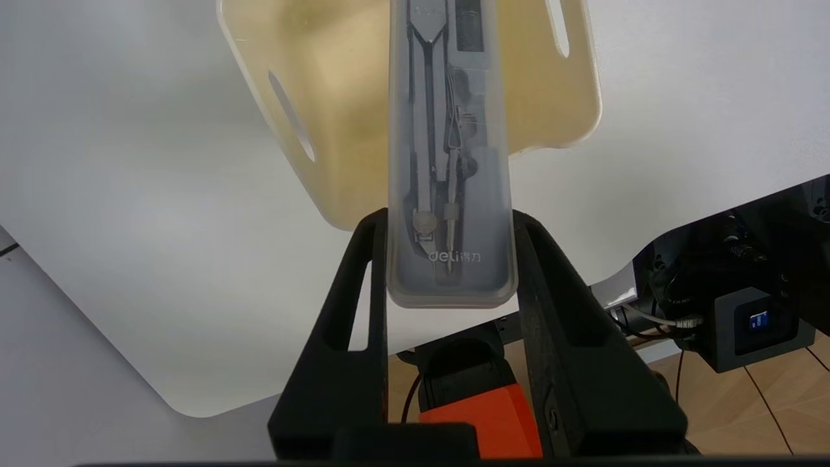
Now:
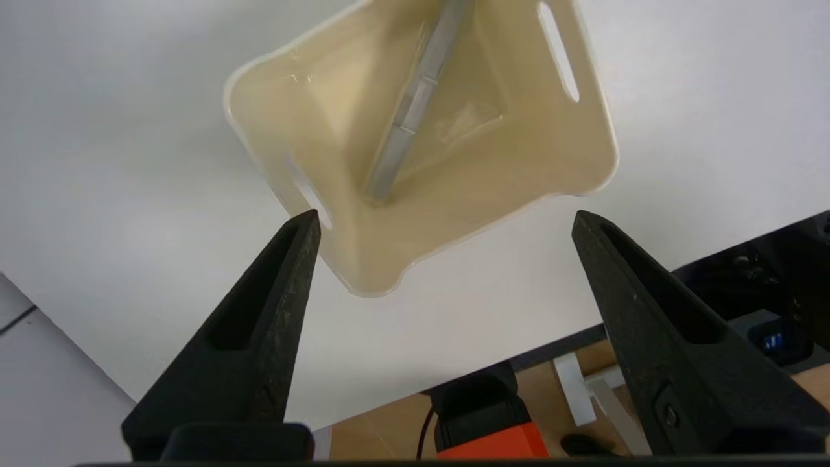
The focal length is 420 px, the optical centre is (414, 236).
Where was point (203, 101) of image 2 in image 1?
[193, 35]
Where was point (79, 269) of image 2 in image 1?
[63, 207]
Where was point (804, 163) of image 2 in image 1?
[794, 125]
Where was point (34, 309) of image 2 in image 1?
[15, 247]
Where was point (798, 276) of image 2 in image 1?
[786, 251]
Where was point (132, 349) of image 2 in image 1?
[115, 294]
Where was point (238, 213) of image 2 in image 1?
[225, 155]
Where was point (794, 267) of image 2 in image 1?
[782, 242]
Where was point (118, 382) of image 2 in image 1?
[100, 328]
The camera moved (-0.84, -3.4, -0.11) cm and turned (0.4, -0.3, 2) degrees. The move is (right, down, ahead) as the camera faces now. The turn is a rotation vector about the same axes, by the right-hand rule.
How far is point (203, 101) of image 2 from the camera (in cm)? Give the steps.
Same point in image 1: (193, 35)
Lens distortion: small
With the camera's turn undone = (193, 35) rotated by (-0.4, 0.3, -2) degrees = (190, 47)
Parallax in y = 47 - 101 = -54 px
Pixels from centre = 47 - 236 = -189 px
Depth = (focal length × move down - pixels from centre × move ahead) / parallax = (420 × (-3.4) - (-189) × (-0.11)) / (-54) = (-1428 - 20.79) / (-54) = -1448.79 / (-54) = 26.8 cm
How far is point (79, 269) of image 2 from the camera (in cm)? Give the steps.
Same point in image 1: (63, 207)
Lens distortion: small
With the camera's turn undone = (63, 207) rotated by (-0.4, 0.3, -2) degrees = (66, 222)
Parallax in y = 222 - 269 = -47 px
Pixels from centre = 222 - 236 = -14 px
Depth = (focal length × move down - pixels from centre × move ahead) / parallax = (420 × (-3.4) - (-14) × (-0.11)) / (-47) = (-1428 - 1.54) / (-47) = -1429.54 / (-47) = 30.4 cm
